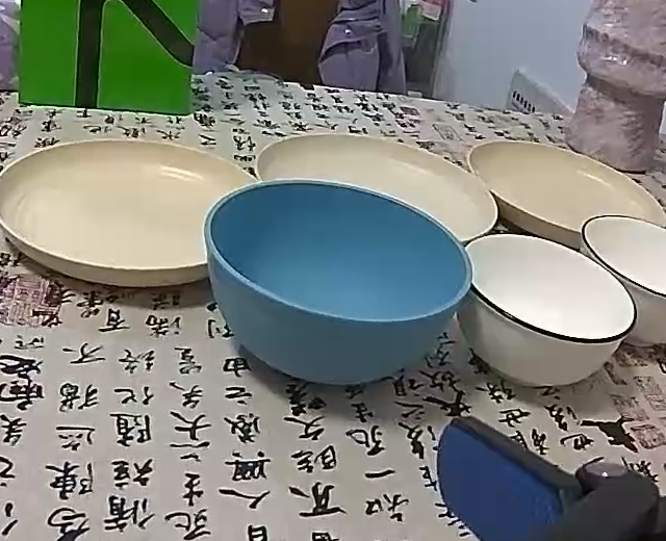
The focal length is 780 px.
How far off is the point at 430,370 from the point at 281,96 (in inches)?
18.70

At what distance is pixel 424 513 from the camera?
369mm

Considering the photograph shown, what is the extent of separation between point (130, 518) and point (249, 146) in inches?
17.65

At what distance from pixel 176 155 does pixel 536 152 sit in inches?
14.81

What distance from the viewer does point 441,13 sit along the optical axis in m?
2.293

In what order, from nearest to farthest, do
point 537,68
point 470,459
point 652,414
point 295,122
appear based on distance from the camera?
point 470,459
point 652,414
point 295,122
point 537,68

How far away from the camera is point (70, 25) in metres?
0.688

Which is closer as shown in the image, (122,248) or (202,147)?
(122,248)

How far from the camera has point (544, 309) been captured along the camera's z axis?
50.3cm

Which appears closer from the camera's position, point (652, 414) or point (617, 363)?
point (652, 414)

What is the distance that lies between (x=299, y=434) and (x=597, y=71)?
60.8 centimetres

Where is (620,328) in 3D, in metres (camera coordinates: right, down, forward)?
(0.177, 0.036, 0.453)

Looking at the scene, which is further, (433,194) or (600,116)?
(600,116)

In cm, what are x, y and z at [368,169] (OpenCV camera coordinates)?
(3.3, -9.1, 70.2)

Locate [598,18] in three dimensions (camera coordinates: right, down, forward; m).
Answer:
(0.307, -0.274, 0.808)

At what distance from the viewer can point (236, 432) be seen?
392 mm

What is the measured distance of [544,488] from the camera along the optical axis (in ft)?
0.363

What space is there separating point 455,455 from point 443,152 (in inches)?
26.97

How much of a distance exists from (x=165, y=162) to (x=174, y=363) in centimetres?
24.7

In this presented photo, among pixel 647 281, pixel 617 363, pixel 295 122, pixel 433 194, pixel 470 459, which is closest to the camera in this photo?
pixel 470 459

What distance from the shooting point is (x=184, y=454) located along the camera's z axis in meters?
0.371

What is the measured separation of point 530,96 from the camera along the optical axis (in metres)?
1.774

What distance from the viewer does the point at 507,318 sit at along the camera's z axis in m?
0.424
